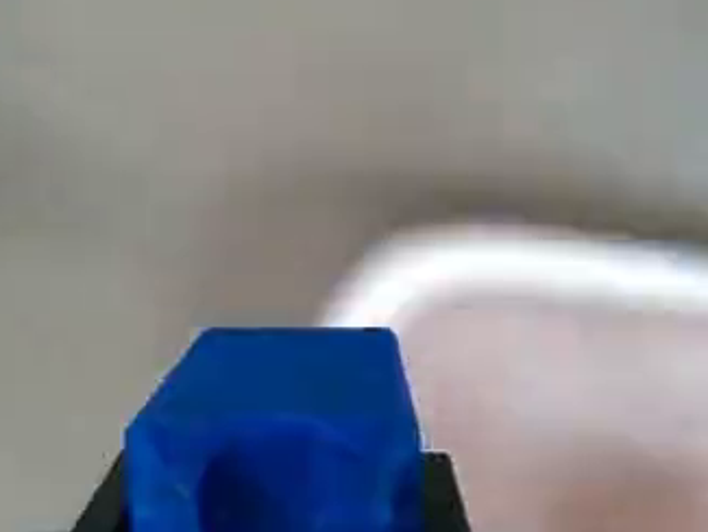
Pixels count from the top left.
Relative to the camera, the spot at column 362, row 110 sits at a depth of 409 mm.
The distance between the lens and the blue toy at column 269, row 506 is 131 mm.
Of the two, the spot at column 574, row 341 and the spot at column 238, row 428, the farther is the spot at column 574, row 341.
